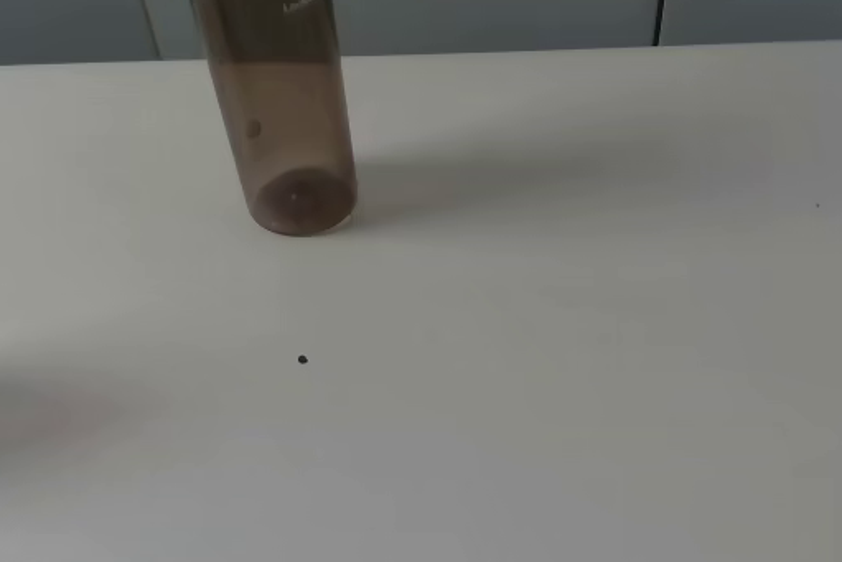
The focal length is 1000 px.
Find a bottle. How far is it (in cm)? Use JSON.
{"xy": [279, 99], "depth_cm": 49.6}
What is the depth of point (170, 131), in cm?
63.2
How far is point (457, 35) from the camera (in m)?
0.790
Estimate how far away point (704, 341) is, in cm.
49.8
